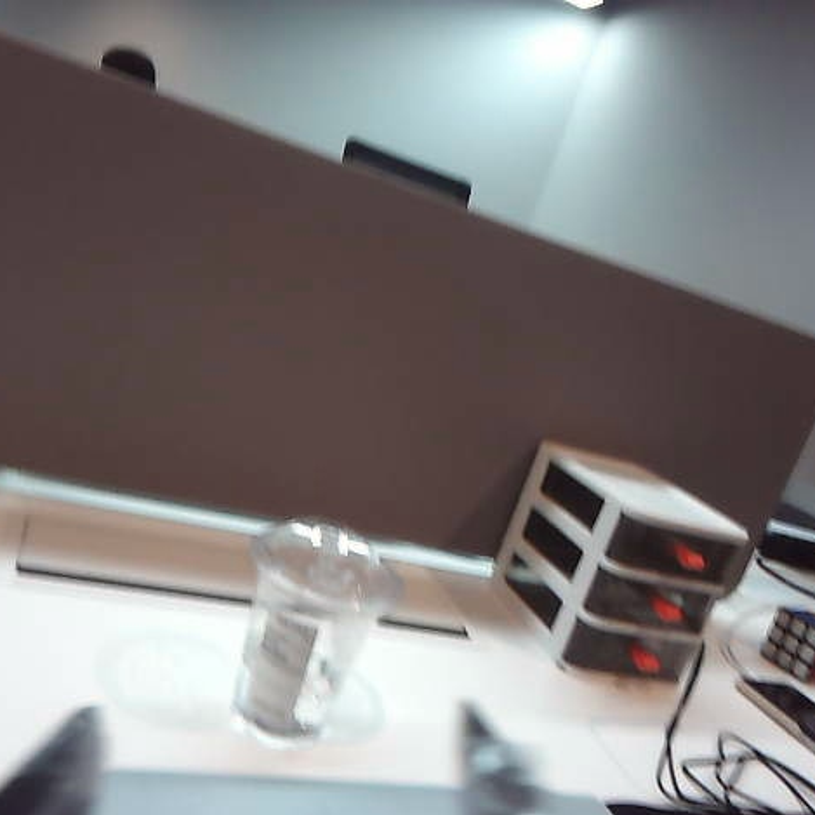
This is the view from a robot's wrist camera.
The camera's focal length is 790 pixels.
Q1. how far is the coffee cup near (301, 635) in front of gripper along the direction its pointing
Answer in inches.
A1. 10.4 inches more.

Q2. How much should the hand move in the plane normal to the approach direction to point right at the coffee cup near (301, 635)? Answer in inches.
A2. Shift 0.9 inches to the left and 9.5 inches down.

